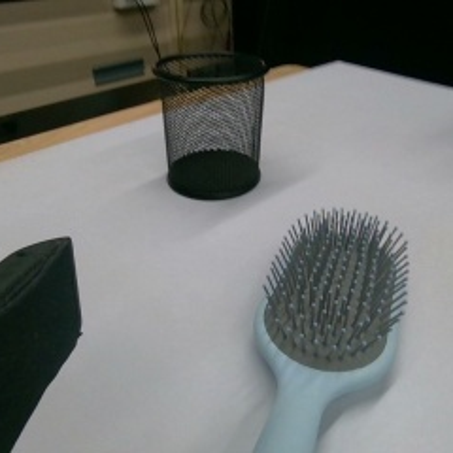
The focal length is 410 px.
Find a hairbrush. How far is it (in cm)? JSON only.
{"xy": [329, 314], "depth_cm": 19.3}
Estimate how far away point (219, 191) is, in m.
0.332
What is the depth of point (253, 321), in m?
0.229
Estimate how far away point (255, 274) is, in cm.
26.1
